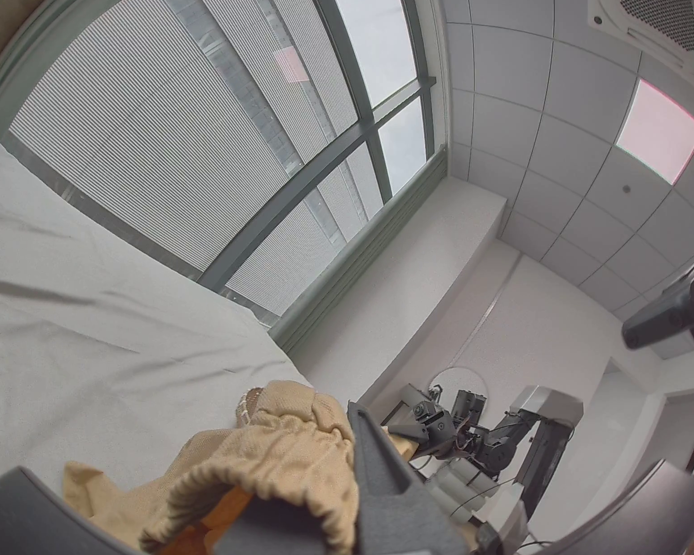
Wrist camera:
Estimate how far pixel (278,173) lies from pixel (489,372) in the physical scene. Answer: approximately 110.7 inches
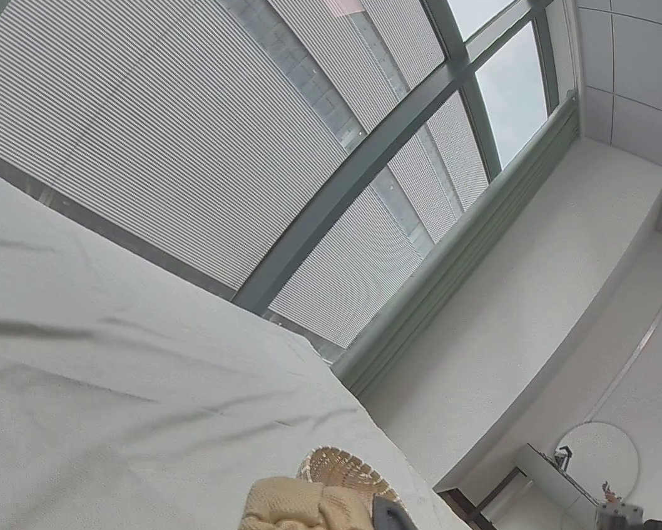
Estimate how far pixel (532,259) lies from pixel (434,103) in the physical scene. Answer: approximately 48.2 inches
